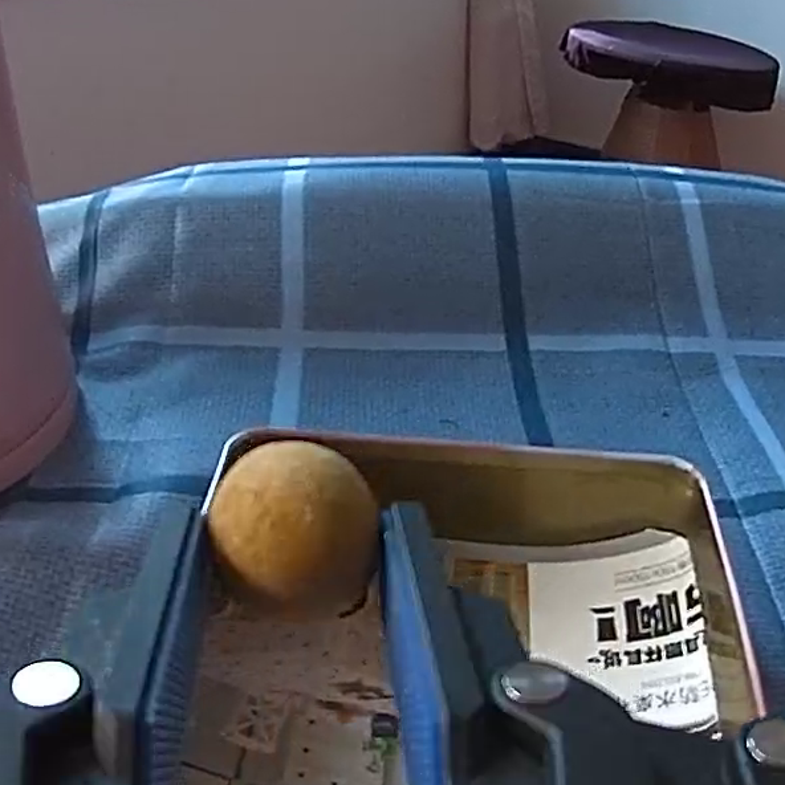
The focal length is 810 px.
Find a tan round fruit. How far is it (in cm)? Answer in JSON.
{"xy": [292, 516], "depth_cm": 10.8}
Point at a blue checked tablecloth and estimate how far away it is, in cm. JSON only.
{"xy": [515, 281], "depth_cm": 37.7}
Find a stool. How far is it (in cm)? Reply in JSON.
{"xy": [667, 82], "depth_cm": 180.7}
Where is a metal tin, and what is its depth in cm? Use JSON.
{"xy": [700, 493], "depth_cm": 21.7}
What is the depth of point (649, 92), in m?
1.87
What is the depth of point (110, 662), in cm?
8.1
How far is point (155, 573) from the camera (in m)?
0.10
